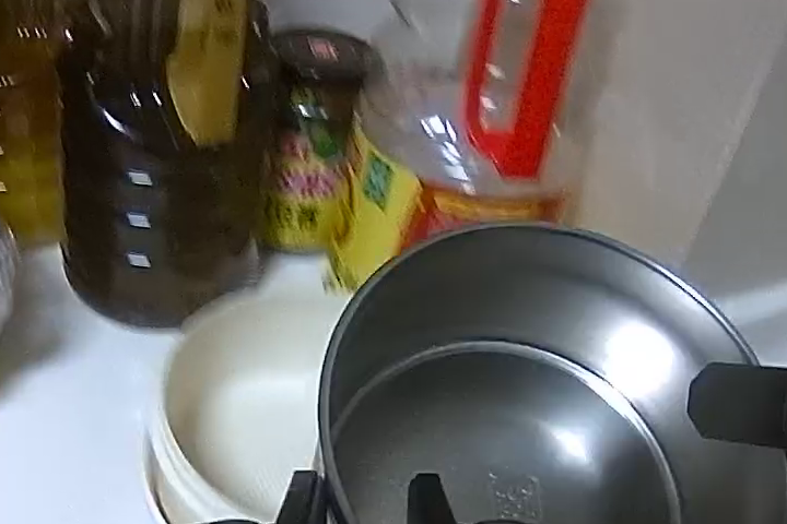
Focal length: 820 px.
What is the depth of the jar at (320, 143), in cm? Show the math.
Actual span: about 13.1 cm
Edges: (314, 254), (327, 29)
Span in the image = sqrt((327 - 314)^2 + (254 - 29)^2) = 225 px
Depth = focal length * actual span / span in the image = 820 * 13.1 / 225 = 47.7 cm
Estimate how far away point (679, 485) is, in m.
0.20
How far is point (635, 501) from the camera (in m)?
0.20
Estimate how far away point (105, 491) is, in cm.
33.9
